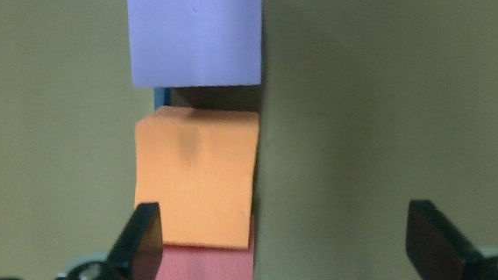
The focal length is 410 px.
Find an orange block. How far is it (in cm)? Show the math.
Position in the image: (195, 154)
Edge pixels: (189, 245), (198, 109)
Apparent size = √((198 − 189)² + (245 − 109)²) = 136 px
True size ≈ 6.8 cm
Distance = focal length × true size ÷ apparent size = 410 × 6.8 ÷ 136 = 20.5 cm
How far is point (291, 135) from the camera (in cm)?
24.6
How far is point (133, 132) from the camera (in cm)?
24.7
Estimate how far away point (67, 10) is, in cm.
23.4
